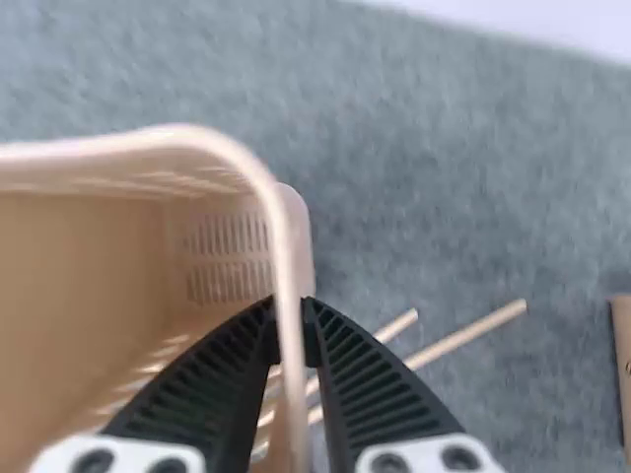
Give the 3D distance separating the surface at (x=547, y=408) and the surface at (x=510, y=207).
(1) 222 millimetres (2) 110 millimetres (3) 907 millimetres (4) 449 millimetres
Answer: 2
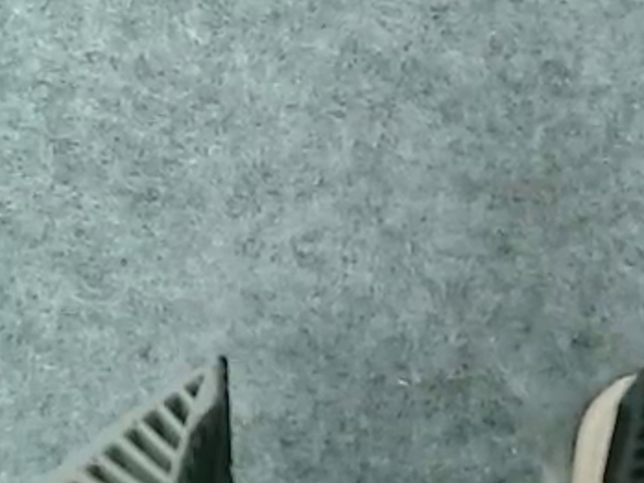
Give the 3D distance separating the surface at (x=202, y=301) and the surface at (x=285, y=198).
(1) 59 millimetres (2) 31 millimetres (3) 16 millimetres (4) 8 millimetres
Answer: 2
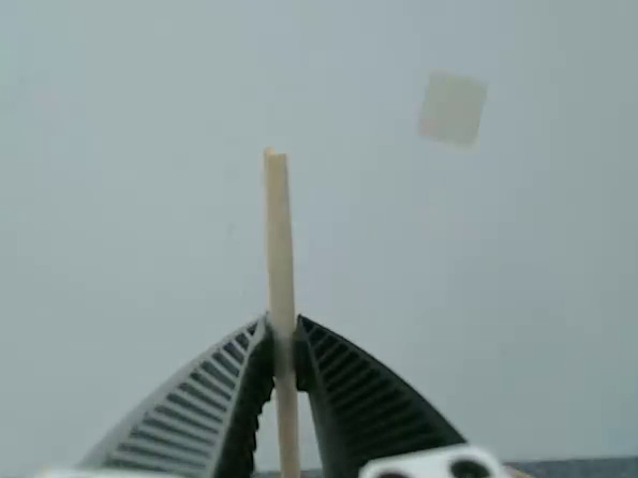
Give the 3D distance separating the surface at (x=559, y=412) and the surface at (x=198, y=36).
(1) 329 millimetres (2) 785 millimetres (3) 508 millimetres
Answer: 3
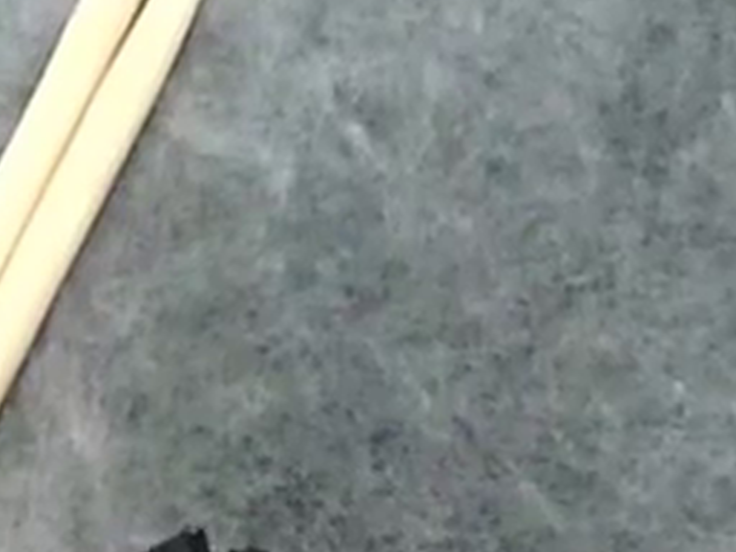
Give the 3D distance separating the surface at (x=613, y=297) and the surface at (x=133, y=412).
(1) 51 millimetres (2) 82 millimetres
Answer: 1
